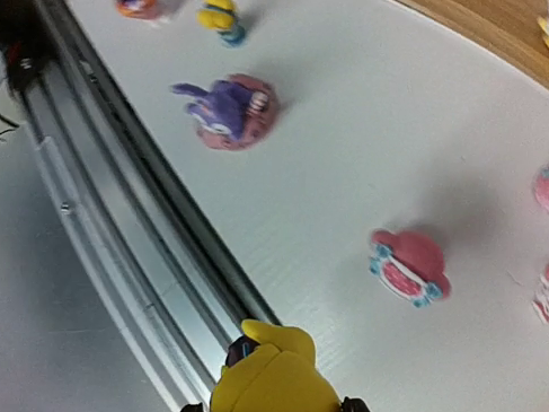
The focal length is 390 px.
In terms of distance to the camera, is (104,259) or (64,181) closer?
(104,259)

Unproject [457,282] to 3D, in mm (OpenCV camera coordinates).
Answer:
(124, 51, 239)

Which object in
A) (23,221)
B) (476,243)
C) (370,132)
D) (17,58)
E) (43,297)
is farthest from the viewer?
(17,58)

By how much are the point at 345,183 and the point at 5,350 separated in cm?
38.4

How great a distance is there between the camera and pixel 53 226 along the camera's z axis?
32.7 centimetres

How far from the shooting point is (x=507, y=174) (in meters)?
0.241

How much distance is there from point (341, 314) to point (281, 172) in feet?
0.363

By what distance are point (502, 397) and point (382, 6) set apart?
315 millimetres

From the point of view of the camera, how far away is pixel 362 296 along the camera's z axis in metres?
0.255

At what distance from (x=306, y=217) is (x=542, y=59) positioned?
22.3 cm

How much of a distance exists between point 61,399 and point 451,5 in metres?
0.486

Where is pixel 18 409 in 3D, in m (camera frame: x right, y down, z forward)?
(-0.276, 0.214, 0.313)

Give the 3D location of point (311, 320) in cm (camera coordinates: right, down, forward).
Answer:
(2.6, 7.9, 26.1)

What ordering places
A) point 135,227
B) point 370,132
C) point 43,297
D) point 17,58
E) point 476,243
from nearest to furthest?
point 476,243 < point 370,132 < point 135,227 < point 43,297 < point 17,58

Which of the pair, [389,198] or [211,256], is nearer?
[389,198]

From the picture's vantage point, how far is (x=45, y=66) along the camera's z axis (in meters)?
0.369

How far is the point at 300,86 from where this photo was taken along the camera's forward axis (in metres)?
0.292

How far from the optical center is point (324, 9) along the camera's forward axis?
29.9 cm

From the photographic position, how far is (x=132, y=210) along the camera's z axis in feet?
0.988

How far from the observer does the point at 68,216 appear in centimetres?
32.0

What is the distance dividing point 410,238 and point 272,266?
10.6 centimetres

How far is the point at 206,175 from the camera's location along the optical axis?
0.985ft

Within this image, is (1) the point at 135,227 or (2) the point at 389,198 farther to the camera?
(1) the point at 135,227
